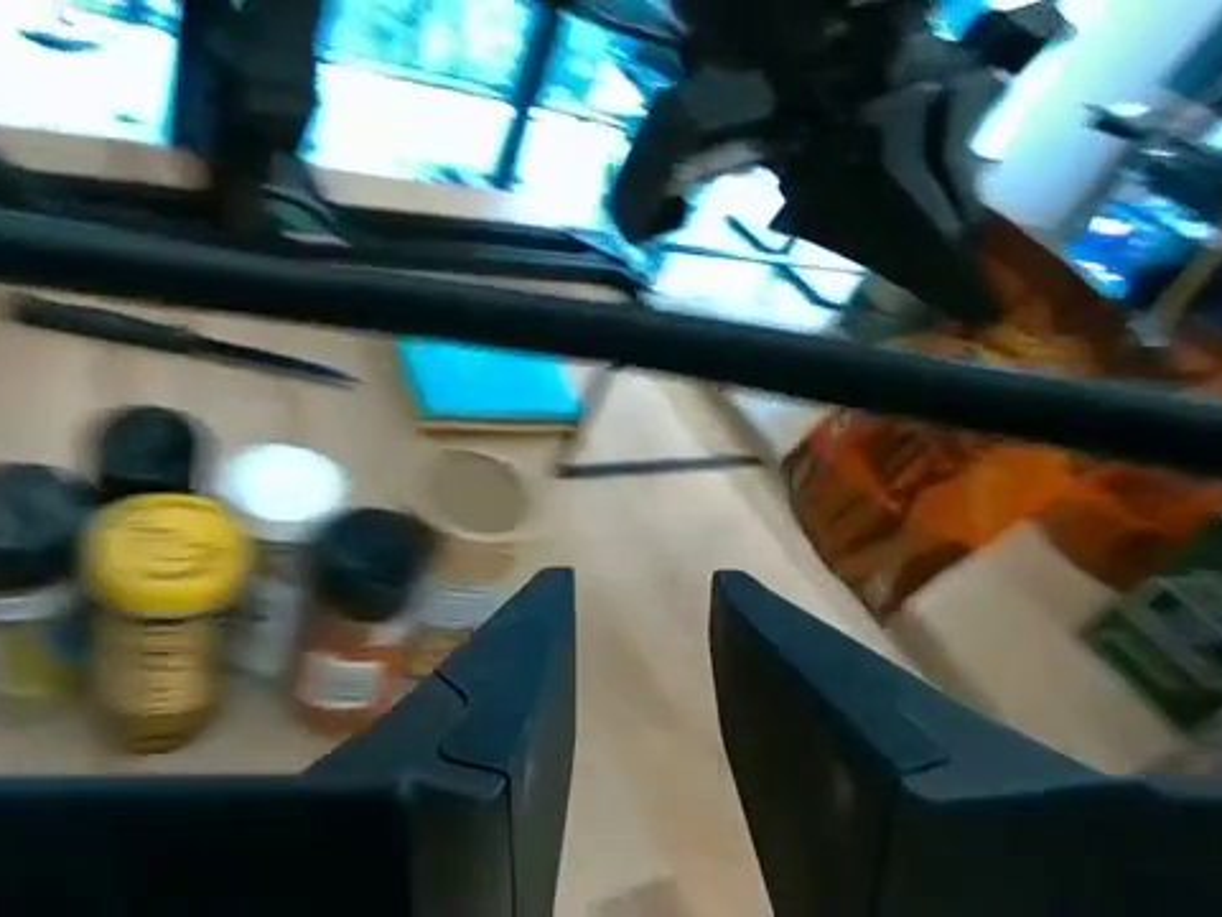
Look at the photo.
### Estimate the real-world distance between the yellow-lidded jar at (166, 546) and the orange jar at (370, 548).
roughly 7.2 cm

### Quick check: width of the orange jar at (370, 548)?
roughly 4.1 cm

